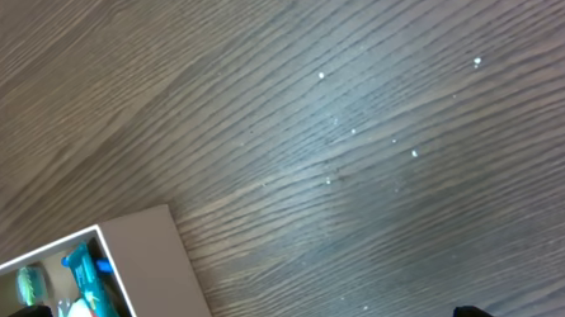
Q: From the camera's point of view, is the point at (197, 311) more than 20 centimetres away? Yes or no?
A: yes
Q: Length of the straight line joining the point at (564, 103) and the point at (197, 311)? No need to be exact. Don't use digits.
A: thirty-three centimetres
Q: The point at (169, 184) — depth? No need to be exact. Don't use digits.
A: thirty-eight centimetres
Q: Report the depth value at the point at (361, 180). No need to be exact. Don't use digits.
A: thirty-four centimetres
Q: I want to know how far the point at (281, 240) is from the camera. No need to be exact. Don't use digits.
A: thirty-six centimetres
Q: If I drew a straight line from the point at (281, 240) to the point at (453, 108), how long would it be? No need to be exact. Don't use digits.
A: seventeen centimetres
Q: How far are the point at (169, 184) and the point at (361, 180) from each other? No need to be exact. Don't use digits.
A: seventeen centimetres
